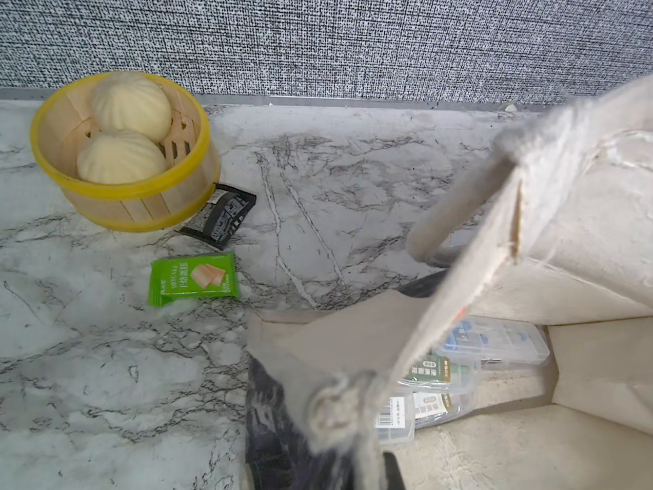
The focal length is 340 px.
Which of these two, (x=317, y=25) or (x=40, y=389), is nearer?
(x=40, y=389)

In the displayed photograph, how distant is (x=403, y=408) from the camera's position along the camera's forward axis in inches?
9.47

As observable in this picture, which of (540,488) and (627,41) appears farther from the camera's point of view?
(627,41)

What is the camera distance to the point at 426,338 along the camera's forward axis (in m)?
0.08

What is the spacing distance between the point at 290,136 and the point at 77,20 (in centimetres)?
26.6

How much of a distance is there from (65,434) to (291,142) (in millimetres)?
373

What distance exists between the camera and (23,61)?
0.48 m

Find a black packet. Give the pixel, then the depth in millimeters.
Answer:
(220, 217), 394 millimeters

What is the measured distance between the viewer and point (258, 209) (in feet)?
1.41

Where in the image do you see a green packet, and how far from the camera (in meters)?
(192, 280), 0.362 meters

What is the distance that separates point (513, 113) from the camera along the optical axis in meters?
0.57

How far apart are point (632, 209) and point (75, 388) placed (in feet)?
1.35

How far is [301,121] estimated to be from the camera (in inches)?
19.90

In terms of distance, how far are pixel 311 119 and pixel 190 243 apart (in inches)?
9.36

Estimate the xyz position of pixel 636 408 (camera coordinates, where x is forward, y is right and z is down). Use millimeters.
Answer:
(212, 219, 108)

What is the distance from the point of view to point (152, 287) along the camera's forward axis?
1.174 feet

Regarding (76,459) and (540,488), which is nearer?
(540,488)

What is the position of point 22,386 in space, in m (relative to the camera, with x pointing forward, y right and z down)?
(0.318, -0.259, 0.115)

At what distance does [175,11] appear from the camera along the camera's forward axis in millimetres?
462
